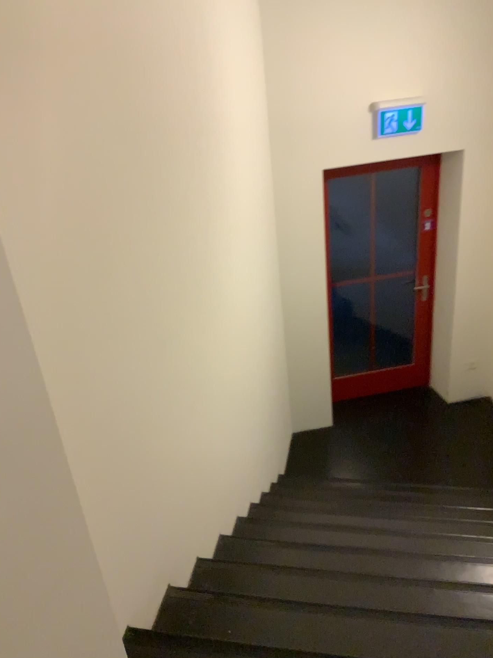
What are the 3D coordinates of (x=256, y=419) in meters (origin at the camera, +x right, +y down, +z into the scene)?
(0.06, 0.53, 3.24)

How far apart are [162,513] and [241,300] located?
53.6 inches

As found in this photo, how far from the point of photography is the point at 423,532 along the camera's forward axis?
8.43 feet

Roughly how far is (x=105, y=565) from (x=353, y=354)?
3.78 m

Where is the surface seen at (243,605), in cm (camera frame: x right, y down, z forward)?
(-1, 85, 172)

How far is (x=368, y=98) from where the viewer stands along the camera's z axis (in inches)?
143

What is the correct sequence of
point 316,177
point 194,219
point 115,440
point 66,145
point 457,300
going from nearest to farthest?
1. point 66,145
2. point 115,440
3. point 194,219
4. point 316,177
5. point 457,300

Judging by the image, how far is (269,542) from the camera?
7.67ft

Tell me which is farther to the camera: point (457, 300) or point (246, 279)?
point (457, 300)

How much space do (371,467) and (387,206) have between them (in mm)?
2024

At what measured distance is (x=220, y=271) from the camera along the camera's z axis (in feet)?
8.04

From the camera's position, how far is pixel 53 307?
3.76ft

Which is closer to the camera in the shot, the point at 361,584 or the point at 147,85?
the point at 147,85

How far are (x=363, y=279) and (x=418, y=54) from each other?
1.74 m

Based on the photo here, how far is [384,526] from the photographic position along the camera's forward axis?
104 inches

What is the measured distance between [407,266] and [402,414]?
1.25 metres

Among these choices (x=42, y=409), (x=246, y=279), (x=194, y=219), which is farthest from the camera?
(x=246, y=279)

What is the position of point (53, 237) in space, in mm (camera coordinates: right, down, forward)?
(-398, -189, 1145)

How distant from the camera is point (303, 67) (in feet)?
11.4

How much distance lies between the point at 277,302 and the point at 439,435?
1.71 metres

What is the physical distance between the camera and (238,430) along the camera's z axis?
2849 millimetres

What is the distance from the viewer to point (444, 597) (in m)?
1.77

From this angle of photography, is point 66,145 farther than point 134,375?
No
